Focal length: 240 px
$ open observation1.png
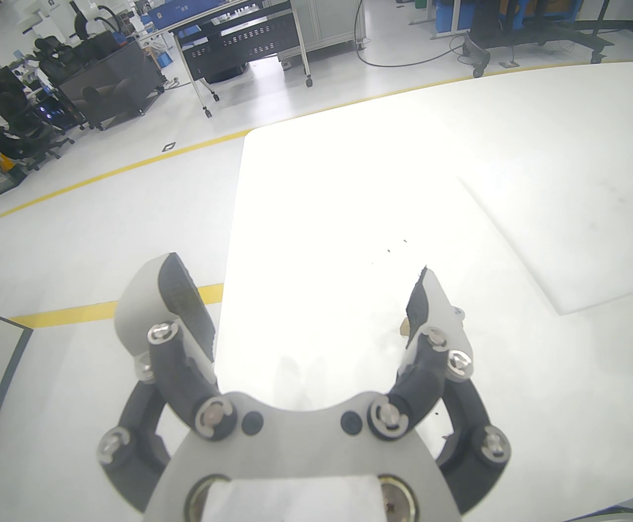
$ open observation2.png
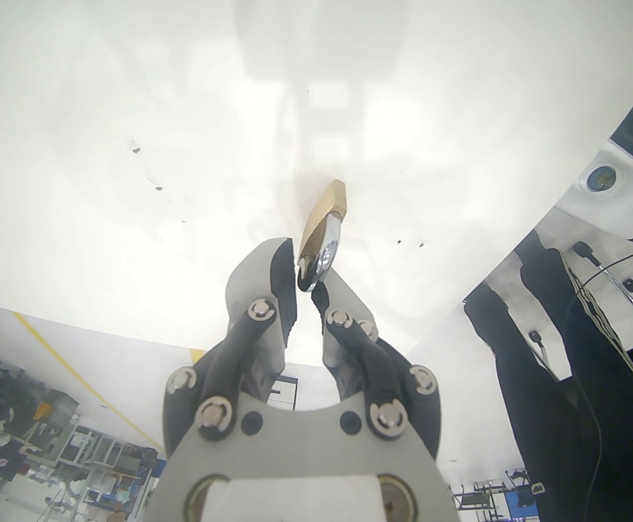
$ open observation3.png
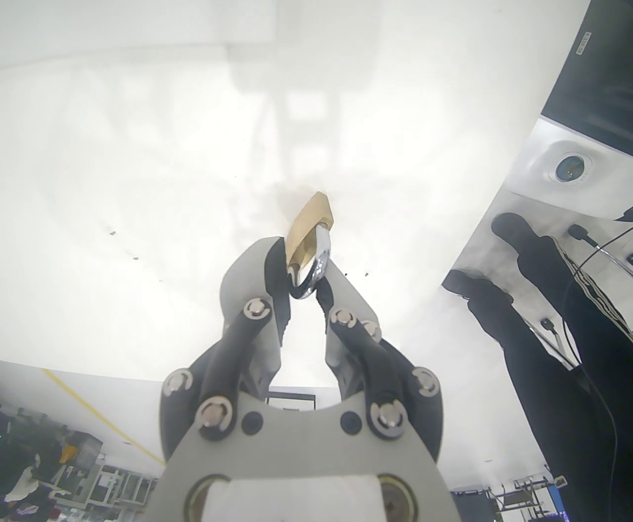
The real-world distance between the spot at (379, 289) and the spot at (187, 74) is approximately 19 centimeters.
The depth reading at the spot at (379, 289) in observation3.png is 20 centimeters.
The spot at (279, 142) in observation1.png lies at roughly 45 centimeters from the camera.
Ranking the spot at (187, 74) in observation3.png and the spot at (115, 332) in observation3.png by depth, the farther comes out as the spot at (115, 332) in observation3.png.
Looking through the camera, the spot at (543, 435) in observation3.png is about 55 centimeters away.
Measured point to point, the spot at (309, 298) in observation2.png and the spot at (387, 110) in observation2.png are 15 centimeters apart.
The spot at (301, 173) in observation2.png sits 14 centimeters from the camera.
